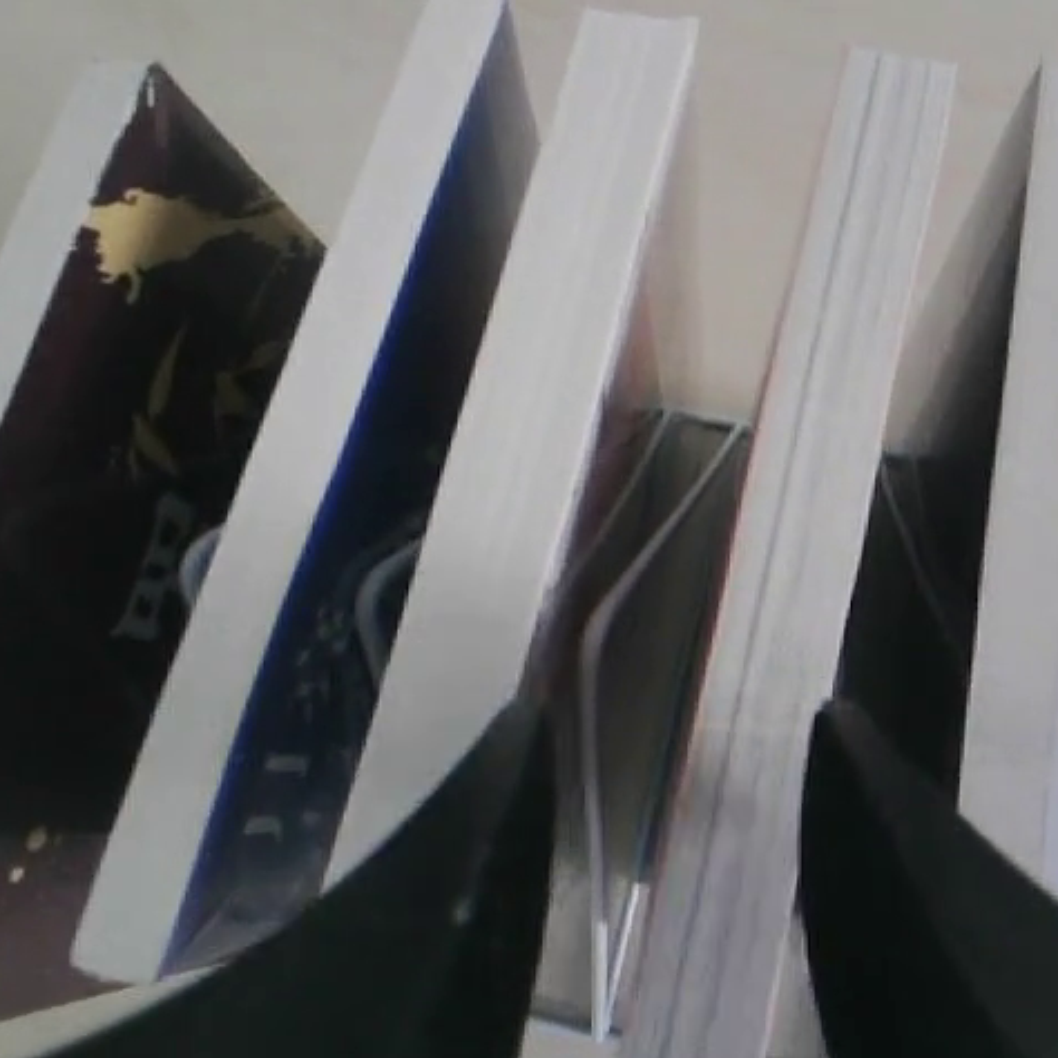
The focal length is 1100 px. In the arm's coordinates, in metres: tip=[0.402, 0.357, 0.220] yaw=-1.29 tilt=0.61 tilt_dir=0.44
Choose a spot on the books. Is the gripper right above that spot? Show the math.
Books: pixel (840, 447)
Going straight down, the gripper lands at: (691, 782)
Offset right in the image ~ 0.018 m
Offset up in the image ~ 0.042 m
Image right, in the arm's axes = (cos(yaw), sin(yaw)) = (cos(-1.29), sin(-1.29)) = (0.277, -0.961)
Image up, in the arm's axes = (-sin(yaw), cos(yaw)) = (0.961, 0.277)
Move = offset right * image right + offset up * image up = 0.018 * (0.277, -0.961) + 0.042 * (0.961, 0.277) = (0.045, -0.006) m
Target = tip + move = (0.402, 0.357) + (0.045, -0.006) = (0.447, 0.351) m
Distance to move = sqrt(0.045**2 + (-0.006)**2) = 0.045 m
Lined up (within 0.02 m)? 0.045 >= 0.02, so no
